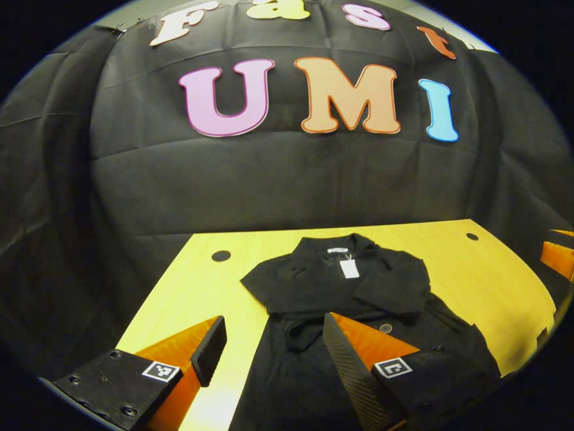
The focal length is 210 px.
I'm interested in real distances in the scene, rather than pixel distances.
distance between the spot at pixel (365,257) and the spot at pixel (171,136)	68.3 centimeters
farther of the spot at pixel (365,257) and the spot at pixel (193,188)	the spot at pixel (193,188)
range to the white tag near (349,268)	42.1 centimeters
